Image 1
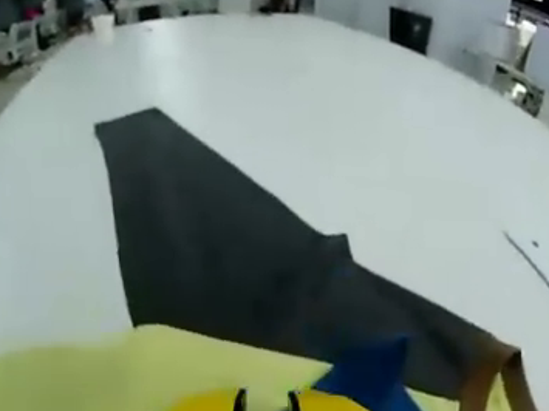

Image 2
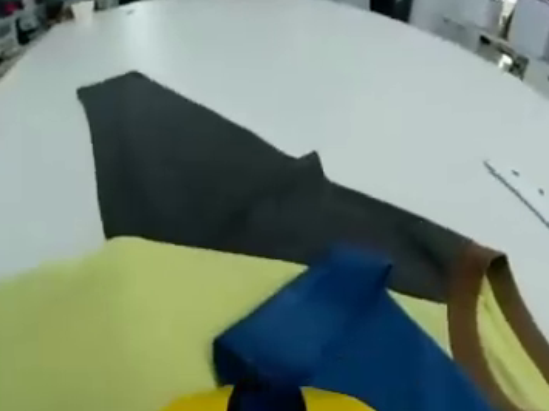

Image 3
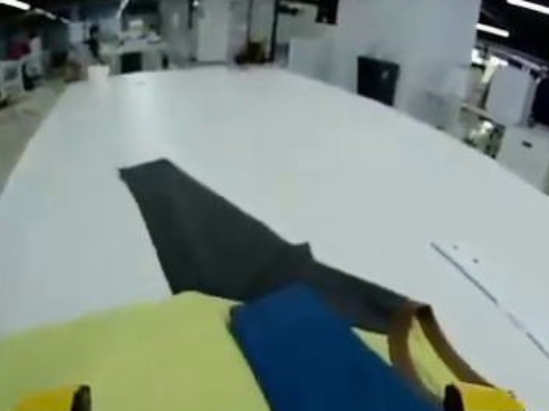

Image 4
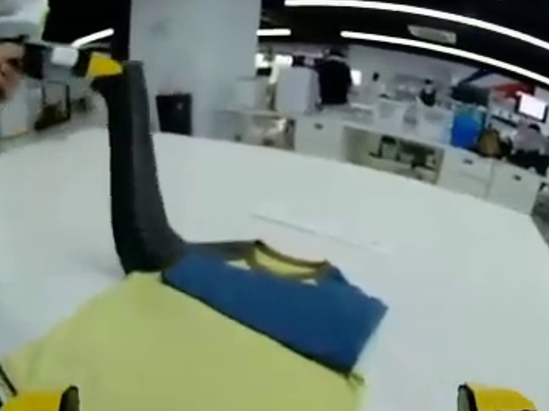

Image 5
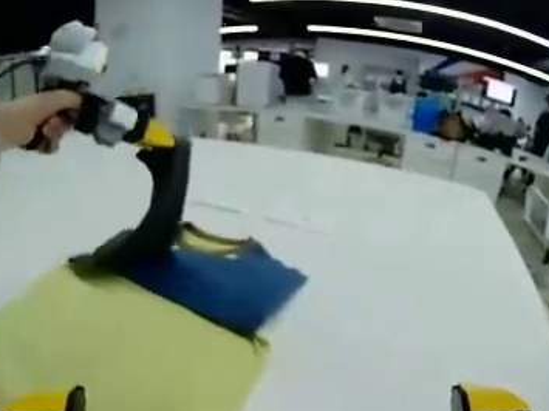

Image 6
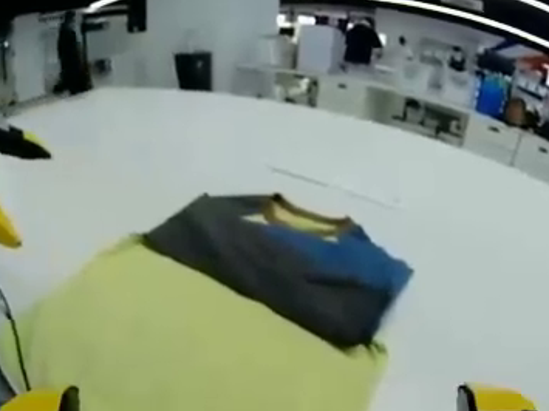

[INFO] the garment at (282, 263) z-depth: 39 centimeters
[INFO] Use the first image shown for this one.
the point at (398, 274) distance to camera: 21 centimeters
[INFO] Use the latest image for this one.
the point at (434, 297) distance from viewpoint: 36 centimeters
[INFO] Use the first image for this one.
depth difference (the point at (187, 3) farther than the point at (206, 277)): 479 centimeters
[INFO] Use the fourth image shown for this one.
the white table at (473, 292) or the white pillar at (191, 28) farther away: The white pillar
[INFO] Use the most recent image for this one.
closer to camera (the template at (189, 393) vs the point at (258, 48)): The template at (189, 393)
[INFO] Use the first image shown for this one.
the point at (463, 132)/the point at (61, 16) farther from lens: The point at (61, 16)
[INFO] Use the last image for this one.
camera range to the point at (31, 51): 471 centimeters
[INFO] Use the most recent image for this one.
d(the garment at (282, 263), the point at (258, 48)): 270 centimeters
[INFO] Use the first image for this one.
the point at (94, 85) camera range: 52 centimeters
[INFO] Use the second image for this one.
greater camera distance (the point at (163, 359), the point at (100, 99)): The point at (100, 99)
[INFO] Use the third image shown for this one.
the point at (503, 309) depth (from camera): 30 centimeters
